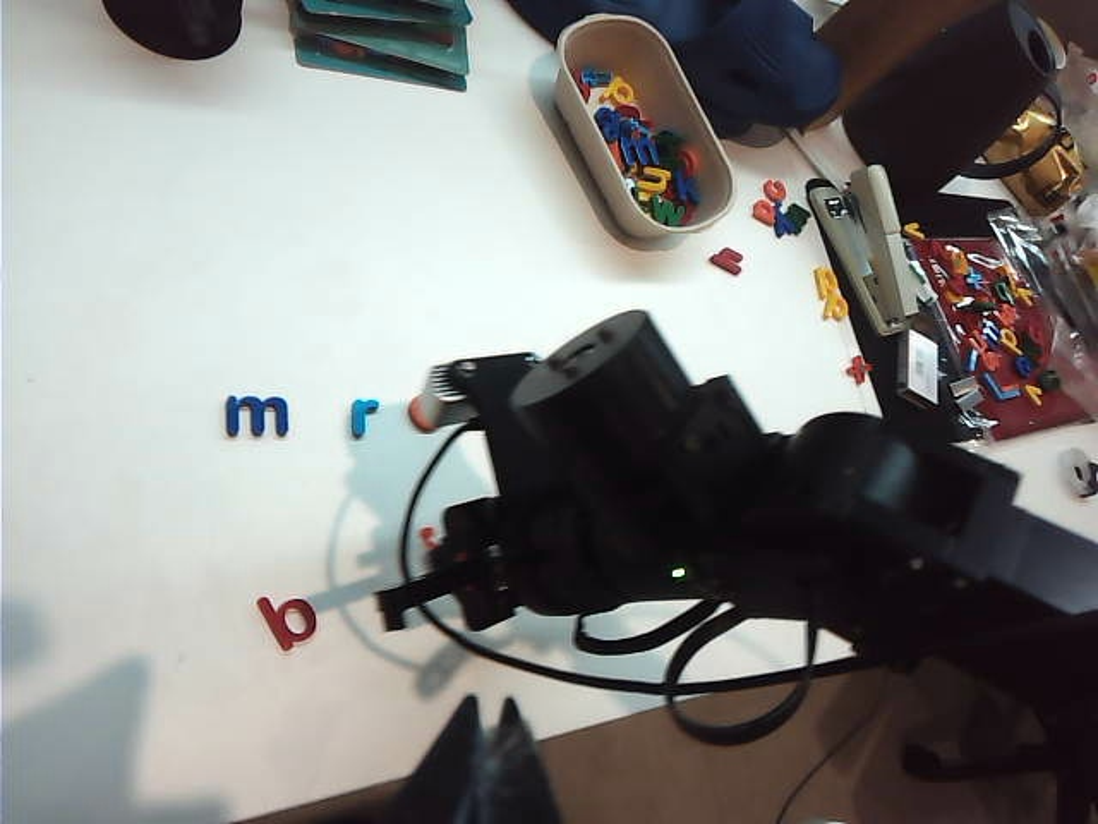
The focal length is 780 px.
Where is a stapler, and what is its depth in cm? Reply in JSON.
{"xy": [860, 218], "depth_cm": 75.3}
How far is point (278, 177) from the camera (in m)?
0.516
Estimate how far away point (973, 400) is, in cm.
77.4
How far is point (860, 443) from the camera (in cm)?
24.9
